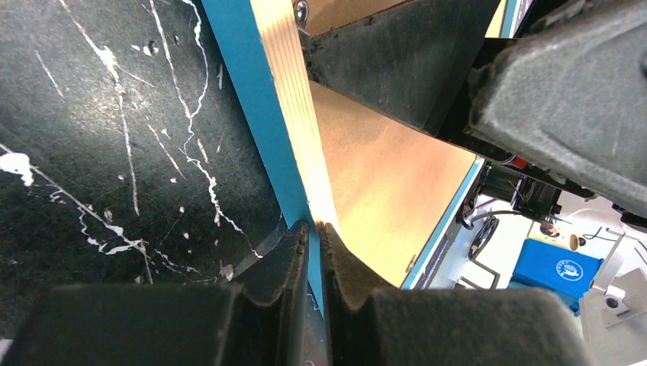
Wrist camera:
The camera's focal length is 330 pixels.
Any idea how far the spot at [494, 253] is from the spot at [388, 104]? [centimetres] Answer: 260.5
Find the depth of the spot at [494, 253]. [centimetres] Answer: 236.2
How far is the spot at [388, 104] from me, looking through this camera? [centimetres] Answer: 13.6
